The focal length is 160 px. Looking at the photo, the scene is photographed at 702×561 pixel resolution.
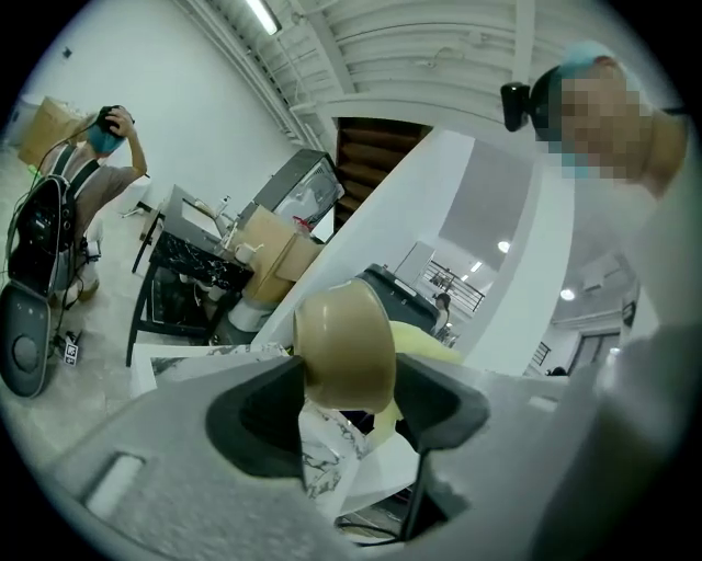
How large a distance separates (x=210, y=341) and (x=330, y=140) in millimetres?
3106

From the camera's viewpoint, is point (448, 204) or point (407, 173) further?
point (448, 204)

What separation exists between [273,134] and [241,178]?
40.05 inches

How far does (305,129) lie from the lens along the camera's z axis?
2187 millimetres

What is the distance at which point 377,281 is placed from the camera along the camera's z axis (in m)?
0.937

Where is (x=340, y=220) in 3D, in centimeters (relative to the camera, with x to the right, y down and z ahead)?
(-18.2, -97.6, 278.0)

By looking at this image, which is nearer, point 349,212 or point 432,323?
point 432,323

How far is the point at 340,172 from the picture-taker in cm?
236.3

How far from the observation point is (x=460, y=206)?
9.628 feet

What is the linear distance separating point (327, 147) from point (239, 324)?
3.079m

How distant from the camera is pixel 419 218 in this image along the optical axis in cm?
175.6

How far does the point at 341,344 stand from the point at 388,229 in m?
1.324

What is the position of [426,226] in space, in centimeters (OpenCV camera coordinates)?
(106.9, -72.4, 218.8)

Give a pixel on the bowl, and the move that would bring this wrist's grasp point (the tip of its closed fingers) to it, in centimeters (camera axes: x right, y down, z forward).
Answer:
(342, 347), offset (-1.3, -1.5, -2.4)

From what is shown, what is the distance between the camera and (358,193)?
227.1 centimetres

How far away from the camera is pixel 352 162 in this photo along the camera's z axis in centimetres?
225.0

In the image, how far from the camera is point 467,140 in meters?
1.548

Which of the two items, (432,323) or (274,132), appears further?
(274,132)
